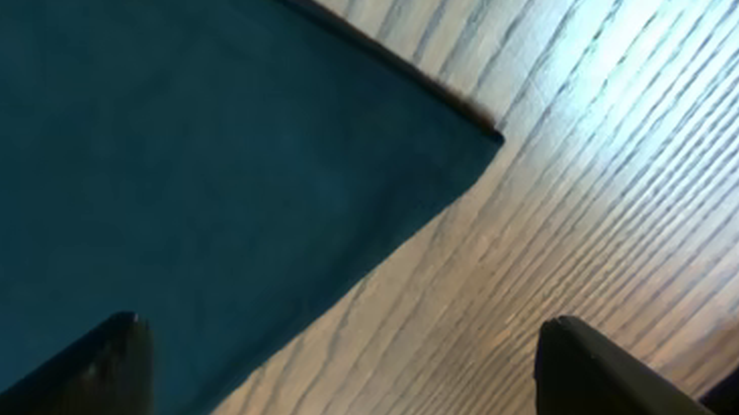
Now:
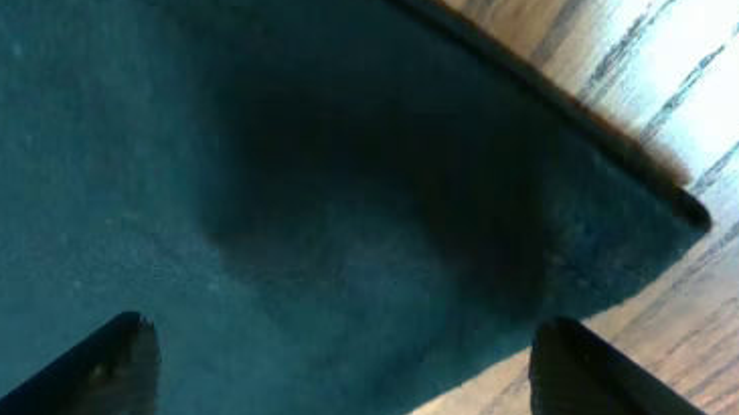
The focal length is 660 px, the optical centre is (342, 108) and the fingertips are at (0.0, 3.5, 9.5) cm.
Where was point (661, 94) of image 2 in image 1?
[475, 76]
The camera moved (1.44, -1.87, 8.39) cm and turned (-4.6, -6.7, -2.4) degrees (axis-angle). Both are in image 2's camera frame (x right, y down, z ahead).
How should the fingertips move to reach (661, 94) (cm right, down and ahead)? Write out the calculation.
In image 1: (475, 76)
Lens distortion: small
Corrected for the turn = (475, 76) rotated by (4.6, 6.7, 2.4) degrees = (561, 28)
Disparity in x = 561 - 661 = -100 px
Pixels from centre = 561 - 342 = 219 px
Depth = (focal length * move right - pixels from centre * move ahead) / disparity = (660 * 1.44 - 219 * 8.39) / (-100) = (950.4 - 1837.41) / (-100) = -887.01 / (-100) = 8.9 cm
Right of the camera = (x - centre x) * depth / focal length = (661 - 342) * 8.9 / 660 = 4.3 cm
Down from the camera = (y - centre y) * depth / focal length = (94 - 108) * 8.9 / 660 = -0.2 cm
From the fingertips = (right, down, depth) - fingertips = (4.3, -0.2, 8.9) - (0.0, 3.5, 9.5) = (4.3, -3.7, -0.6) cm
Is that point where the fingertips would close? no
